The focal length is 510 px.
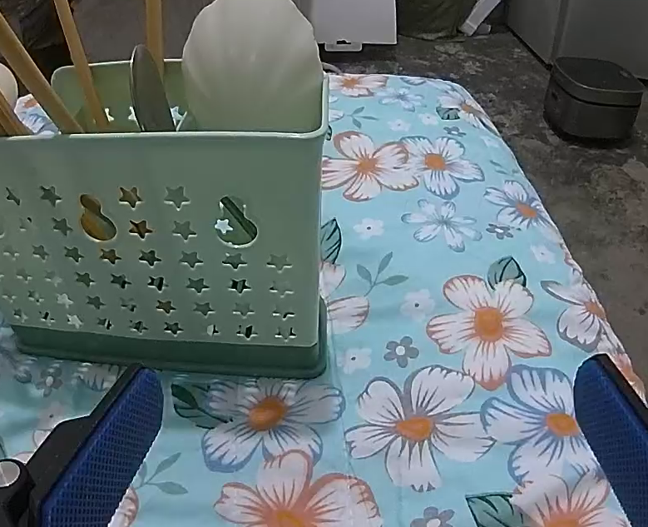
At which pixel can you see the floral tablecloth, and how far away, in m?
(413, 507), 0.206 m

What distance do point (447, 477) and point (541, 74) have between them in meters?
1.865

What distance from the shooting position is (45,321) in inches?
9.78

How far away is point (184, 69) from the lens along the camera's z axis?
0.203 m

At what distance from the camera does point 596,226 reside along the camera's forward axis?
1.107 meters

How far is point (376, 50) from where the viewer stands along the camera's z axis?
5.856 feet

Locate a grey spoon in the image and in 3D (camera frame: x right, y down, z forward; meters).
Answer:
(149, 86), at (-0.067, -0.065, 0.176)

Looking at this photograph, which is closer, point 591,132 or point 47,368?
point 47,368

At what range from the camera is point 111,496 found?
81mm

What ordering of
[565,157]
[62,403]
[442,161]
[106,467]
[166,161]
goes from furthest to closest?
[565,157], [442,161], [62,403], [166,161], [106,467]

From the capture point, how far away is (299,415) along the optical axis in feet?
0.794

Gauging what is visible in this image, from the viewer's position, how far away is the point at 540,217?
0.346 metres

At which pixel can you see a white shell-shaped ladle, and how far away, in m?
(250,61), 0.181 m

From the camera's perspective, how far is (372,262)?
30.4cm

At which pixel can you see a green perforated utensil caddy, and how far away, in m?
[145,248], 0.205 m

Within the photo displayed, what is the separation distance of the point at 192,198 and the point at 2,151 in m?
0.082

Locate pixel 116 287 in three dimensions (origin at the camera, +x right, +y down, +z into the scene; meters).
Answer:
(-0.096, 0.012, 0.224)

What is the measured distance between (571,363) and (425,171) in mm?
177

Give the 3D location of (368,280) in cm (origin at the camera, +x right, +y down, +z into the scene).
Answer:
(2.6, 1.0, 29.8)

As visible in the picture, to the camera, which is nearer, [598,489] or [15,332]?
[598,489]

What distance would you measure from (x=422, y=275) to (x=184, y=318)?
0.451ft
